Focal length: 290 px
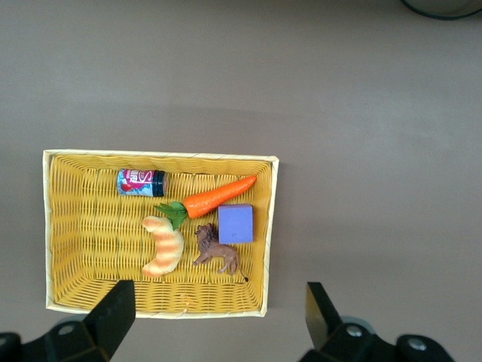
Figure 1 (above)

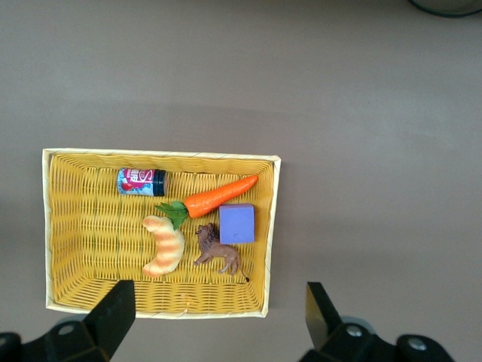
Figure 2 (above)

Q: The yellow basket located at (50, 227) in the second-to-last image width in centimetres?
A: 38.5 centimetres
